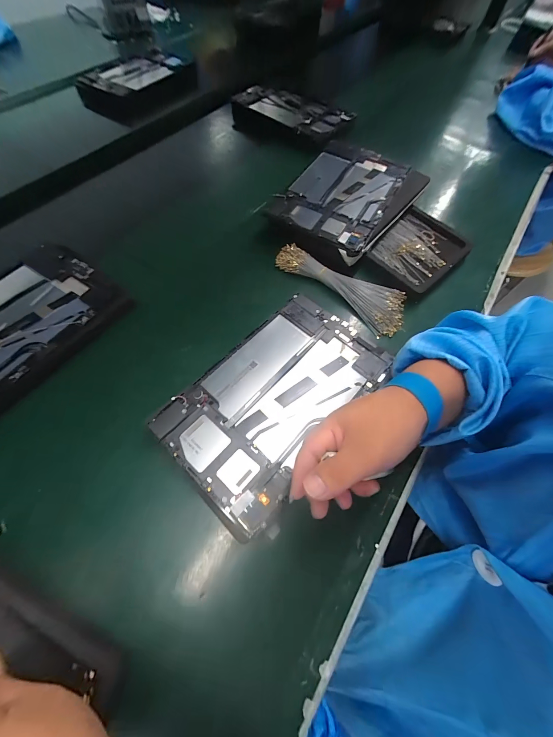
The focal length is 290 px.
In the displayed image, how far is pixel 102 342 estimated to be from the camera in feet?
1.179

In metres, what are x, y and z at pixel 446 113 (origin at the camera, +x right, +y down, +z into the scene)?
(0.605, -0.905, 1.014)

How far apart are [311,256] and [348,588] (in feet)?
1.267

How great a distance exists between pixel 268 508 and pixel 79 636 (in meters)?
0.174

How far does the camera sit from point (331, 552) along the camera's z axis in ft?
0.877

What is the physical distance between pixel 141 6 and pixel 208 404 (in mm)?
1151

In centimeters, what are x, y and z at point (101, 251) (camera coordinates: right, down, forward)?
(-24.7, -16.5, 40.4)

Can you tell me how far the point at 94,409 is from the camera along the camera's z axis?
1.099 ft

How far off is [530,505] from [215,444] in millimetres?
241

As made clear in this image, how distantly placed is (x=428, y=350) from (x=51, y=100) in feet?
3.377

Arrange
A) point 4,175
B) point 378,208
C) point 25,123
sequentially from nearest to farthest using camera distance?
point 378,208 < point 25,123 < point 4,175

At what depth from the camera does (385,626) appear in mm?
239

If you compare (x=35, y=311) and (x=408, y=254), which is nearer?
(x=35, y=311)

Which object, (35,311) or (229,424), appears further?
(35,311)

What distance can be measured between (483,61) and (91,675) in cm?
165.5

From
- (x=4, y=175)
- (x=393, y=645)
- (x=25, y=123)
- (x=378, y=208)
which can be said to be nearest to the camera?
(x=393, y=645)

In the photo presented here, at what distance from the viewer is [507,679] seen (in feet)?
0.489

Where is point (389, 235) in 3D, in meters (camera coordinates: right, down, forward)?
(0.174, -0.204, 0.437)

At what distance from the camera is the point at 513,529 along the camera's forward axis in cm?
18.1

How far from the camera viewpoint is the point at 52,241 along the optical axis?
1.318 ft

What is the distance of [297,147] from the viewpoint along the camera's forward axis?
57.8 cm

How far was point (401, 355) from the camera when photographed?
0.263 meters
